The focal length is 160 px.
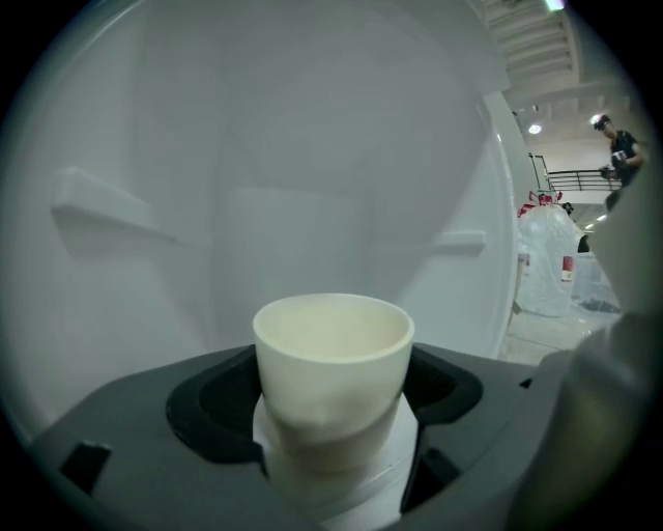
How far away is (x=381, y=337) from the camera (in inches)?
4.35

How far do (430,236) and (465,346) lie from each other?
11.8 centimetres

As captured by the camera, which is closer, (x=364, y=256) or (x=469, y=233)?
(x=469, y=233)

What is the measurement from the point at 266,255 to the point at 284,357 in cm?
12.3

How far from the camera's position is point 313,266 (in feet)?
0.627

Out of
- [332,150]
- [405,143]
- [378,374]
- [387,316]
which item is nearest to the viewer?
[378,374]

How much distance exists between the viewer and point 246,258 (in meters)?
0.156

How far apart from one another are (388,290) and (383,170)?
0.156 m

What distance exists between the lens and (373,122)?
0.572 ft

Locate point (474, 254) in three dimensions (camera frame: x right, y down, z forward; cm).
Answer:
(12.7, -1.0, 10.9)

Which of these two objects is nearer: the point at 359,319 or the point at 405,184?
the point at 359,319

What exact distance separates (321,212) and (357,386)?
0.177 meters

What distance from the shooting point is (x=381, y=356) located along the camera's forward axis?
65 millimetres

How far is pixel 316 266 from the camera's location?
19.3 cm

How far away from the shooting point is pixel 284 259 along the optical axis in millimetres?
174

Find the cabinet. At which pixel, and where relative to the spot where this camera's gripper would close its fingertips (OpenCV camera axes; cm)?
(310, 156), offset (-3.3, -18.9, 5.8)

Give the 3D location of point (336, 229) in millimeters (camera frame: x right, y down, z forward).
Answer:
(7, -47, 198)

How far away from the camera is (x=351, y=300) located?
119mm

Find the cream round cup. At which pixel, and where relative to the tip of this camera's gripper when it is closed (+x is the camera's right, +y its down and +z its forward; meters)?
[333, 341], offset (-0.006, 0.008, 0.011)
